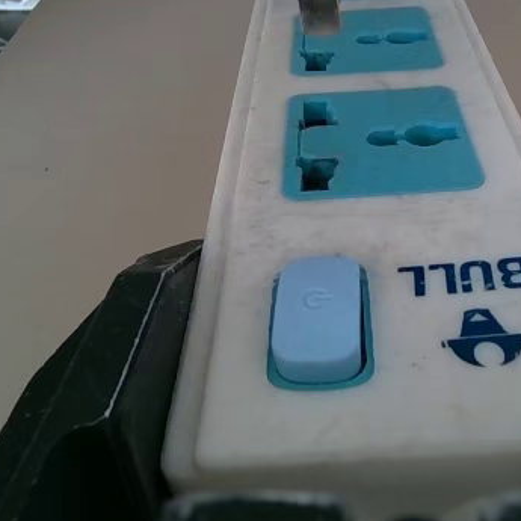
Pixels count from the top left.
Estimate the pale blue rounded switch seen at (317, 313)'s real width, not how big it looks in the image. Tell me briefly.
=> roughly 1.1 cm
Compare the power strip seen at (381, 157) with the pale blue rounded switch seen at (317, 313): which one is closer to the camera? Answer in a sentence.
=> The pale blue rounded switch is nearer the lens.
